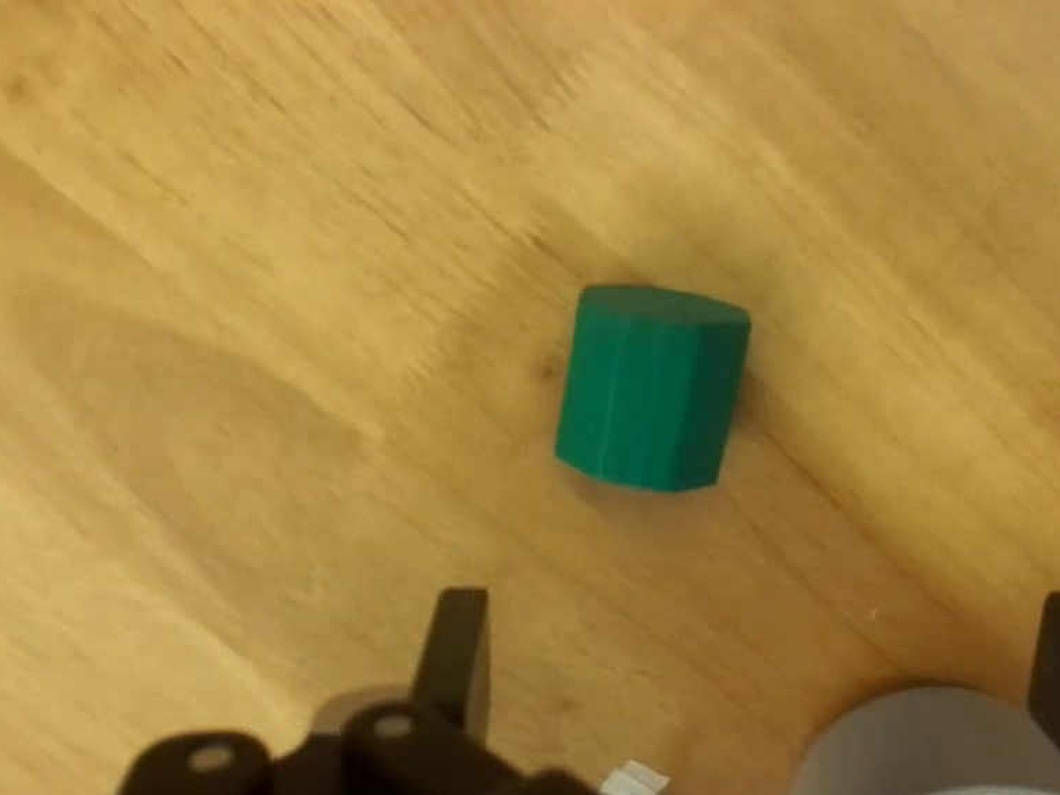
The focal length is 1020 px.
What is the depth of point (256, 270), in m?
0.25
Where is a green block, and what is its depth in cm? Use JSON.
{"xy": [658, 349], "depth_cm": 20.9}
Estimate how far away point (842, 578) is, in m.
0.26
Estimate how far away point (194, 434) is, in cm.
26.8
